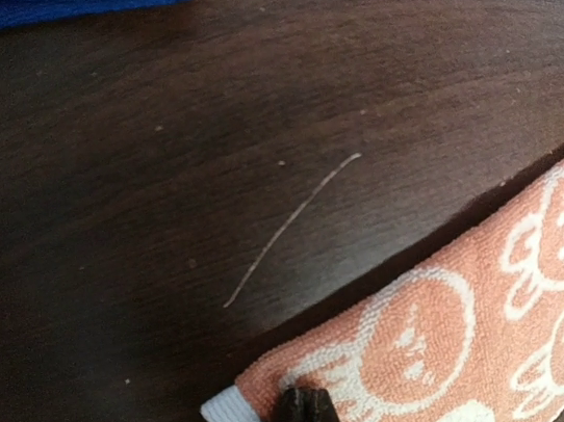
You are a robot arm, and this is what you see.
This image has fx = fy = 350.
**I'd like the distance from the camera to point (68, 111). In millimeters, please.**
Roughly 78 millimeters.

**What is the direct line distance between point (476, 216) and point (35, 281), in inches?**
Roughly 5.3 inches.

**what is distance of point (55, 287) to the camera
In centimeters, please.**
Roughly 8.0 centimeters.

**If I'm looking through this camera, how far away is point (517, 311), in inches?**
Roughly 4.0 inches.

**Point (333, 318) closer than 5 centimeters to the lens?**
Nope.

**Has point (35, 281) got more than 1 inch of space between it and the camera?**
Yep.

